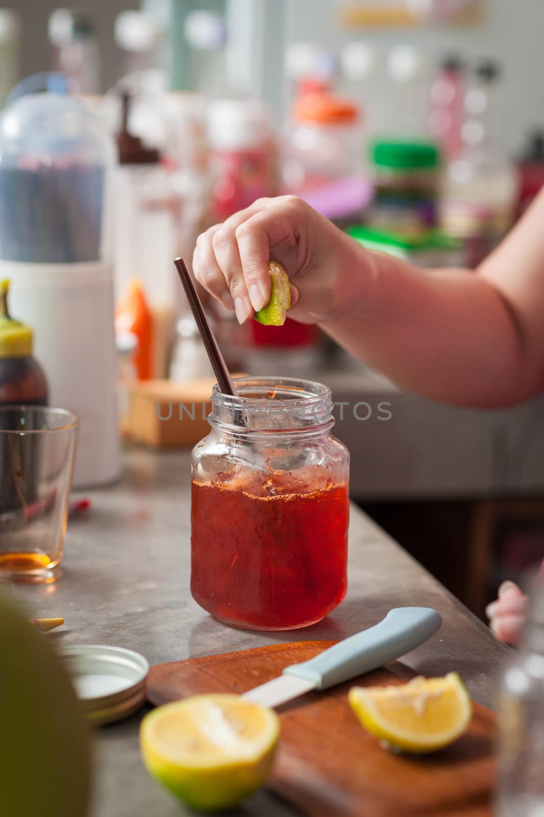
1. What is the length of the glass mason jar at (269, 507) at its widest or tallest, whichever is longer? (Unit: cm) Just the number.
13.5
2. I'd like to know the width of the lime wedge at (414, 712). (Unit: cm) Just the number.
3.3
3. How wide should I open the fingers to get around the glass mason jar at (269, 507)? (Unit: cm) Just the number.
8.5
4. How long is the lime wedge at (414, 712), measured along its longest visible side? (Unit: cm) Just the number.
5.2
5. Using depth, how far is the halved lemon at (210, 749) from the glass mason jar at (269, 507)? (Unit: cm) Just the number.
18.9
6. the dark brown straw how wide
(Unit: cm) Just the number.
0.6
